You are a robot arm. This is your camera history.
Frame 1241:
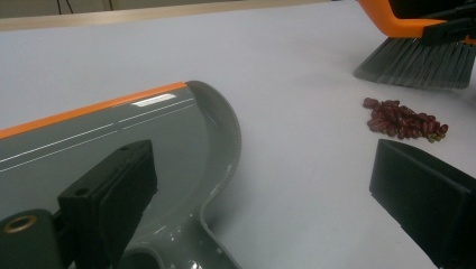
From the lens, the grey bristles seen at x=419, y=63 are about 0.311m away.
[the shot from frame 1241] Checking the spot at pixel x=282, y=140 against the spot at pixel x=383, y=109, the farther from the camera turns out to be the spot at pixel x=383, y=109.
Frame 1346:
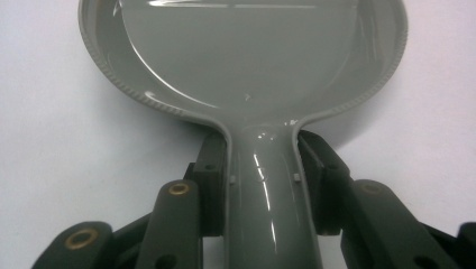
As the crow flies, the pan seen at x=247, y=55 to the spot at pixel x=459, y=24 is 0.155m.
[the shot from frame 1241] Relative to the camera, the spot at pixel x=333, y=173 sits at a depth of 0.199m.
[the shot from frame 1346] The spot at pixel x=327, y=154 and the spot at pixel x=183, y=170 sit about 0.071m from each other.
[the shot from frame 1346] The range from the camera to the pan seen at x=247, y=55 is 0.152m.
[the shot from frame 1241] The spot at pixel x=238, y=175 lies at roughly 0.184m from the camera.
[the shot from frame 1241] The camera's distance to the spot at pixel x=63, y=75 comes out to 0.237m.
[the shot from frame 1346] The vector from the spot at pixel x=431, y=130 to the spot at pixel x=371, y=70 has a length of 0.048m.
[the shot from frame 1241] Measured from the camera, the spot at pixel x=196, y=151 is 0.194m away.
